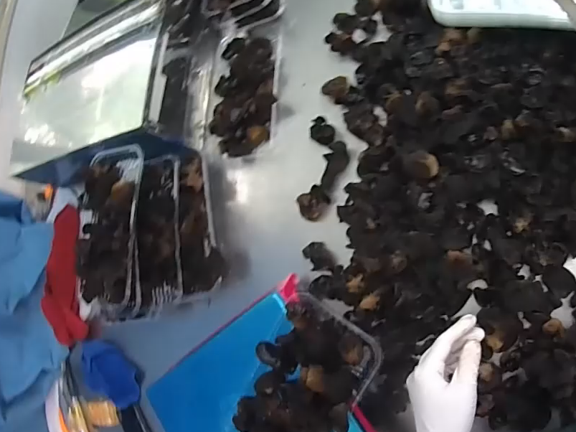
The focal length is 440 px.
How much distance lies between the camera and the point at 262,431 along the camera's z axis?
1.604ft

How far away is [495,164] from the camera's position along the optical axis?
0.477 m

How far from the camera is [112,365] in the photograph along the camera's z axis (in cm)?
80.9

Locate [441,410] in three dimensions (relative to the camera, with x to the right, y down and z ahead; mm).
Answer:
(127, 172, 344)

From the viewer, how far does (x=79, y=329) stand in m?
0.843

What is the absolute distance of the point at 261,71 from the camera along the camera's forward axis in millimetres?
684

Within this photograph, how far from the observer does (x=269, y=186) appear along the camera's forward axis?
0.674 metres

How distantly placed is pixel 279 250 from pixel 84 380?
1.859ft

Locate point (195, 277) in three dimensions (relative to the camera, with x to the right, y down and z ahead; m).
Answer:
(-0.151, 0.092, 0.691)

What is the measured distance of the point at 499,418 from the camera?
460 millimetres

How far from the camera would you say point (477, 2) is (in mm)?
473

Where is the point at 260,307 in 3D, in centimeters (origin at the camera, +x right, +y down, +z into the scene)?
(-3.6, 10.7, 52.5)

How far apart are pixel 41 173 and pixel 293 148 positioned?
0.753 meters

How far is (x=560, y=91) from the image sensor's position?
1.464 ft
